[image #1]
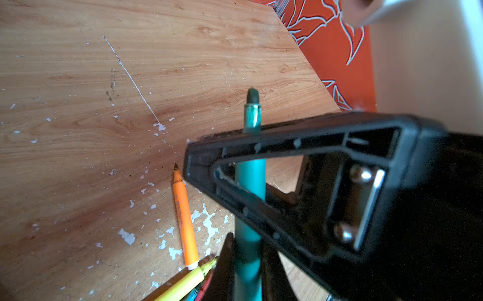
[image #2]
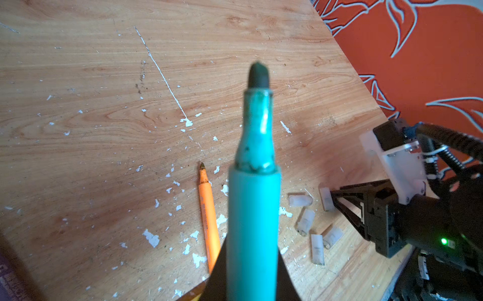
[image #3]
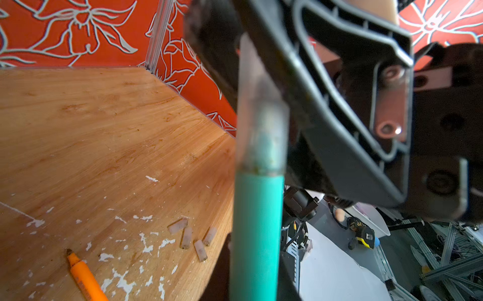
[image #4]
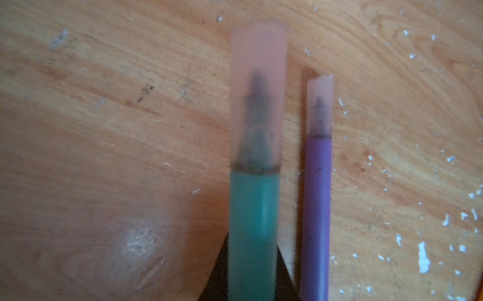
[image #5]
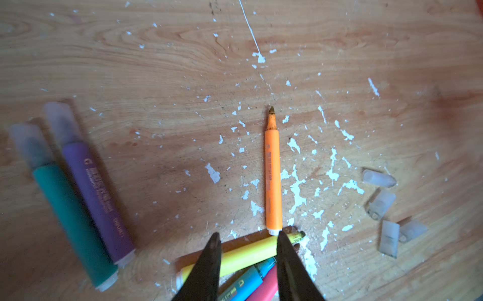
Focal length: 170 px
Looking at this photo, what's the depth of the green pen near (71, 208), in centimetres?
approx. 12.9 centimetres
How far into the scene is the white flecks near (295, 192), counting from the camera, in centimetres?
approx. 18.8 centimetres
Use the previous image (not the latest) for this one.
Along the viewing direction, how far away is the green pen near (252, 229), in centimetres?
approx. 4.5 centimetres
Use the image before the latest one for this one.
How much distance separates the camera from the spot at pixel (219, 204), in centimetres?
approx. 9.9 centimetres
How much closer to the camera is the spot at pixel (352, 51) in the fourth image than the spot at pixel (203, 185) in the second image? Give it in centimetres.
8.8 centimetres
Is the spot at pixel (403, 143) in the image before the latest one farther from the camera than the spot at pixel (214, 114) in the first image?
no
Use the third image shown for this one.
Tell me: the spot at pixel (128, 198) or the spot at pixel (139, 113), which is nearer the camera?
the spot at pixel (128, 198)
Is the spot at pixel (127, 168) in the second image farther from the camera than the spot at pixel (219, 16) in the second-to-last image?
yes
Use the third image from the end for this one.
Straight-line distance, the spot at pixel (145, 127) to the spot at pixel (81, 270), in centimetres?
approx. 34.5 centimetres
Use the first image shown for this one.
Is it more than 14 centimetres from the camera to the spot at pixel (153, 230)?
yes
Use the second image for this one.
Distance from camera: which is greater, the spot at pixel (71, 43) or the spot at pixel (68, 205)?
the spot at pixel (71, 43)
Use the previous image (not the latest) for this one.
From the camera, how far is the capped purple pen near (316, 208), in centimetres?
approx. 9.6 centimetres
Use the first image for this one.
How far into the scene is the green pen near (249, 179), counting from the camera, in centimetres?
approx. 7.9 centimetres
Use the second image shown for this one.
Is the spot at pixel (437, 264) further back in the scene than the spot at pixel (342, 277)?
yes
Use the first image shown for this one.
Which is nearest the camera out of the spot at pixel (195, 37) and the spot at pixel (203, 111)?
the spot at pixel (203, 111)
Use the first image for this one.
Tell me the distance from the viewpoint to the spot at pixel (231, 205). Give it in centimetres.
approx. 7.7 centimetres
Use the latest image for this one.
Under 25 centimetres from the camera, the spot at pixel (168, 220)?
yes
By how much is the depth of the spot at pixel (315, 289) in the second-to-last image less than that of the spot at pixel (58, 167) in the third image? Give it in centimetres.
22.3 centimetres
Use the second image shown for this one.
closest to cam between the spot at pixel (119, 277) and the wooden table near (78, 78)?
the spot at pixel (119, 277)
